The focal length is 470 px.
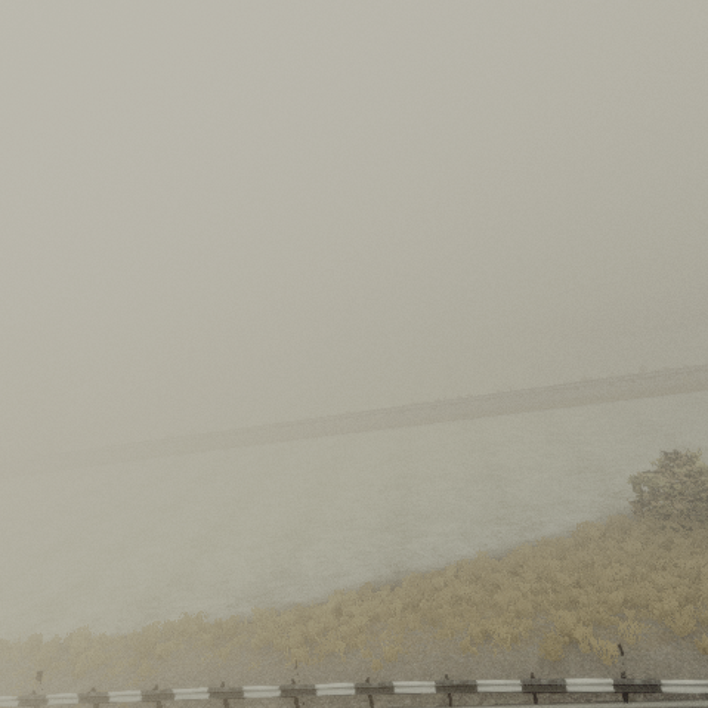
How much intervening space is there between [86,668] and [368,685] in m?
10.2

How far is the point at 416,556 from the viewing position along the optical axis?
20544mm

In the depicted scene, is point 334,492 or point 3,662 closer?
point 3,662

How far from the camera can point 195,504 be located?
3163 cm

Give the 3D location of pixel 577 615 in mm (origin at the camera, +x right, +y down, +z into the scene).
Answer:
(6542, 7803, 14926)

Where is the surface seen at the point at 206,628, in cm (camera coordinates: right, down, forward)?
(-523, 964, 1637)

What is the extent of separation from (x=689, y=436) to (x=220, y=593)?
1068 inches

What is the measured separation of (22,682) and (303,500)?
16.1 m

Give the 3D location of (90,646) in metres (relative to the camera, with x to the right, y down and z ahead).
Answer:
(-9.76, 10.84, 16.91)

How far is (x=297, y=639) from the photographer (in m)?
15.2

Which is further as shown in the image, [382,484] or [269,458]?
[269,458]

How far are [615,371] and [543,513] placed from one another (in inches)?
1257

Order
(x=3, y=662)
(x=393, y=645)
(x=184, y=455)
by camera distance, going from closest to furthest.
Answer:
(x=393, y=645) < (x=3, y=662) < (x=184, y=455)

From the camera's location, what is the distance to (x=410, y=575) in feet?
60.4

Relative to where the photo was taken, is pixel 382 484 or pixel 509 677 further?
pixel 382 484

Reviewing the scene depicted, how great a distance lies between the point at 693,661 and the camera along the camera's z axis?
13.0 metres

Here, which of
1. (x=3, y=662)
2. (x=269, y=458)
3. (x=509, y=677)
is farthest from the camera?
(x=269, y=458)

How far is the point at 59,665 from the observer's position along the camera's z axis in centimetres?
1574

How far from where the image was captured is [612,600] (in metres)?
15.0
